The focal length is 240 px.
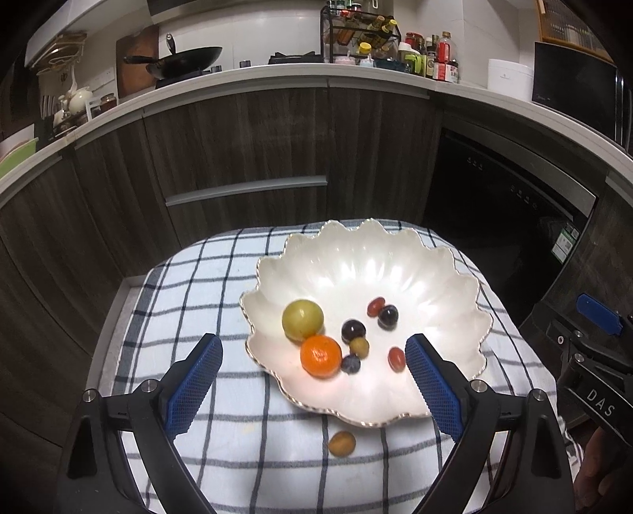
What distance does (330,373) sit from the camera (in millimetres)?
234

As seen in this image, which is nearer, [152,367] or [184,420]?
[184,420]

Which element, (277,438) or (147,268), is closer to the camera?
(277,438)

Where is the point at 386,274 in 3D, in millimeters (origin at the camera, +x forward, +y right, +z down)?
(348, 108, 7)

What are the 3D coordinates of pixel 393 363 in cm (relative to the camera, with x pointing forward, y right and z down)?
(24.3, 8.7, 10.4)

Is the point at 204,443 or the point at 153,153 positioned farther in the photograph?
the point at 153,153

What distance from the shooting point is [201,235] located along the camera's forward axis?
850 millimetres

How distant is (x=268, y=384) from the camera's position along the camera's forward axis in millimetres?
244

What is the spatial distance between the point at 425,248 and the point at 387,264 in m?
0.06

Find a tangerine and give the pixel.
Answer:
(321, 355)

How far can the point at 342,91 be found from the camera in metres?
0.58

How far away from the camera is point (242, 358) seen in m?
0.27

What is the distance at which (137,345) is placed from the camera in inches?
10.18

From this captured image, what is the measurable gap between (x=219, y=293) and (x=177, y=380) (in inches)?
11.18

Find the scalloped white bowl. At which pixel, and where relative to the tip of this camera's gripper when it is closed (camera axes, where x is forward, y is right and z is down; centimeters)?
[396, 269], offset (21.3, 12.2, -3.5)

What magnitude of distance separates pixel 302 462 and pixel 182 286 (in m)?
0.30

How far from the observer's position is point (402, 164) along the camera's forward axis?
0.78m

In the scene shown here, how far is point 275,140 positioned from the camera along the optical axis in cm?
67.2

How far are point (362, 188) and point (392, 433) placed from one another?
79.2 cm
